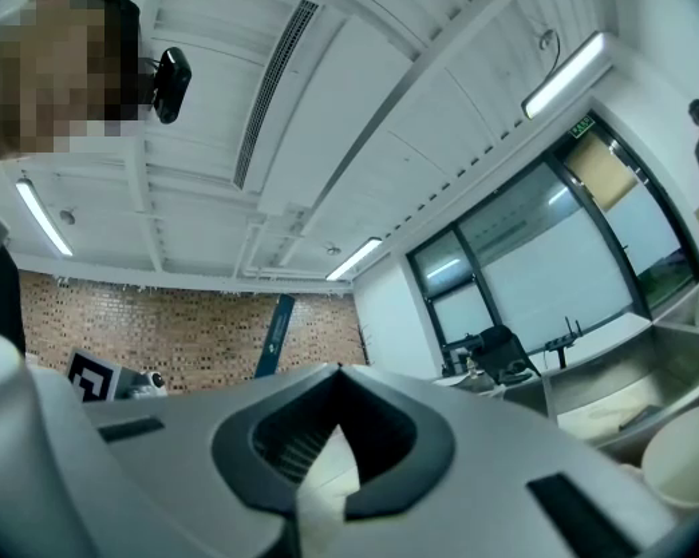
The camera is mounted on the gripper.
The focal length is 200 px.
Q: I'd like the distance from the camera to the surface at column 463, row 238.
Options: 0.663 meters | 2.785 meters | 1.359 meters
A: 2.785 meters
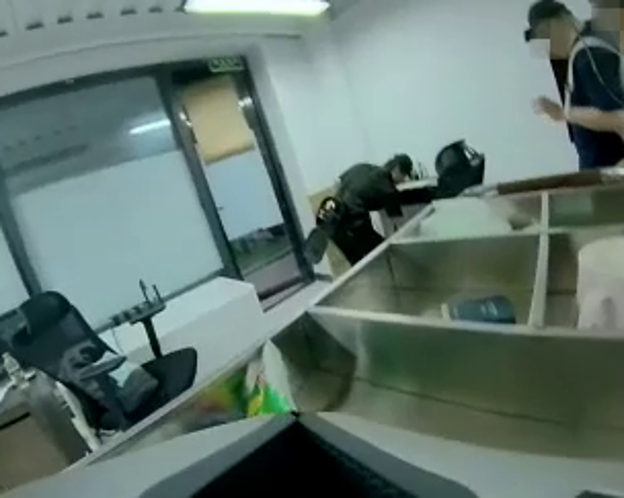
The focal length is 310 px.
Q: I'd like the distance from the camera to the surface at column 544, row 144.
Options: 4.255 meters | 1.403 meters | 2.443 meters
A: 2.443 meters
